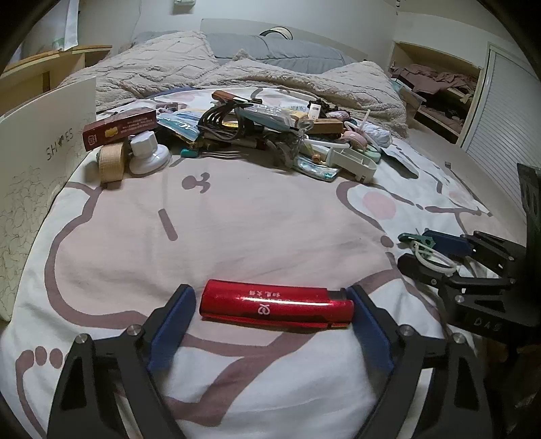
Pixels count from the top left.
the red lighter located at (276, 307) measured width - 0.9 inches.
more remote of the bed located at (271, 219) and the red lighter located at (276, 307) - The bed.
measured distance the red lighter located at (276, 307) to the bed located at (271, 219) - 2.9 inches.
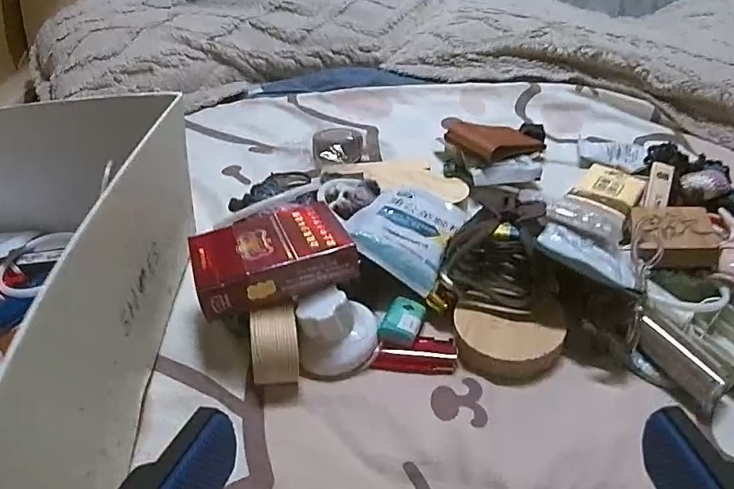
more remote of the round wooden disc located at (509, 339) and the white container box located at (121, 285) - The round wooden disc.
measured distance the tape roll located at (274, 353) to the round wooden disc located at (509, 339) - 5.0 inches.
